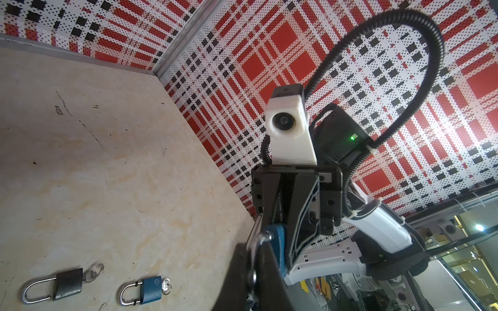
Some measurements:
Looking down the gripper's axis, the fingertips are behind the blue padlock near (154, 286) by 135 mm.
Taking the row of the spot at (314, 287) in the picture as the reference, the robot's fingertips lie above it.
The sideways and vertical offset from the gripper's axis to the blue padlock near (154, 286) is 187 mm left and 277 mm down.
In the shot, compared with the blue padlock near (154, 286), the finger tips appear higher.
